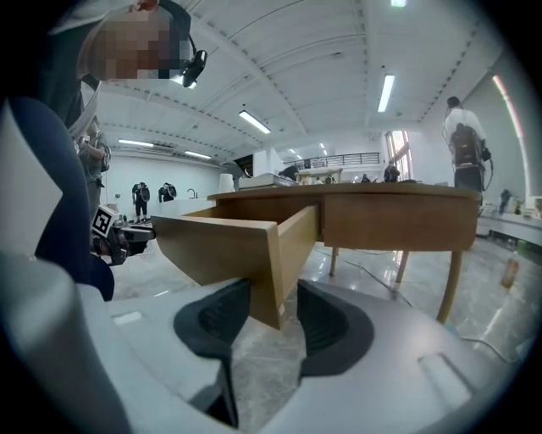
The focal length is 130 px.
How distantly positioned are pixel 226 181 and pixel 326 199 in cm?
44.2

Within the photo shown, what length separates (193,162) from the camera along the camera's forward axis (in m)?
4.969

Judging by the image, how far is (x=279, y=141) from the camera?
439.5cm

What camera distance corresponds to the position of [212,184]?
6.015 meters

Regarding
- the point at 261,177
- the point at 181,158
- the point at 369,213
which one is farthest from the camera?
the point at 181,158

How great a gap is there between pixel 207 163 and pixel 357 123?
6.290 metres

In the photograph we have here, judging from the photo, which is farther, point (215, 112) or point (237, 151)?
point (237, 151)

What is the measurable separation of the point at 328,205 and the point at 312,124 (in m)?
4.493

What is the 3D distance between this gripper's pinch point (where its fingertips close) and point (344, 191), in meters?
0.203

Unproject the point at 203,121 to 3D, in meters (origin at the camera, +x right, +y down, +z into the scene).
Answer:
(-1.838, -2.570, 2.755)

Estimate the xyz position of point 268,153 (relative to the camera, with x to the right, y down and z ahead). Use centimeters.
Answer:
(-10.3, -248.2, 469.8)

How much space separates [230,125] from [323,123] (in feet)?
9.510

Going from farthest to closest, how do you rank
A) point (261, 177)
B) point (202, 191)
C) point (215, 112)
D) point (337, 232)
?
1. point (202, 191)
2. point (215, 112)
3. point (261, 177)
4. point (337, 232)

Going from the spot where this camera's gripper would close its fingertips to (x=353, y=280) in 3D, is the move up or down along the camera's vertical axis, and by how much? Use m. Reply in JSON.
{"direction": "down", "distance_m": 0.328}

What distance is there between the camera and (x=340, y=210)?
231mm

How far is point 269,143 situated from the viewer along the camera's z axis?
4582mm

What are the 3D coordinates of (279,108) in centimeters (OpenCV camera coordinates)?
(21.9, -283.8, 275.5)

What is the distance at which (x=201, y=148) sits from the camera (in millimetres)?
4439

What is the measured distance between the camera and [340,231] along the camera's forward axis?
0.242 metres

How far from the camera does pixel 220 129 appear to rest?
10.880 feet

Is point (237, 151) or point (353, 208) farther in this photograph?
point (237, 151)

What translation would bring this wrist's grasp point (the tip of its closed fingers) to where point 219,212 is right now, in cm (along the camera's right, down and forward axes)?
(-17.5, -6.7, 32.5)

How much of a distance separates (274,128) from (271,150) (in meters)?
0.971

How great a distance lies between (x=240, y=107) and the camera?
2635 millimetres

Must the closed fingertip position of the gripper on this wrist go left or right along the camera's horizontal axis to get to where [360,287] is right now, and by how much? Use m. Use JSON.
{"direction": "right", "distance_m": 0.493}

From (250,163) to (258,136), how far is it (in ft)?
4.716

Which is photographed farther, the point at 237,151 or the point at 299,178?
the point at 237,151
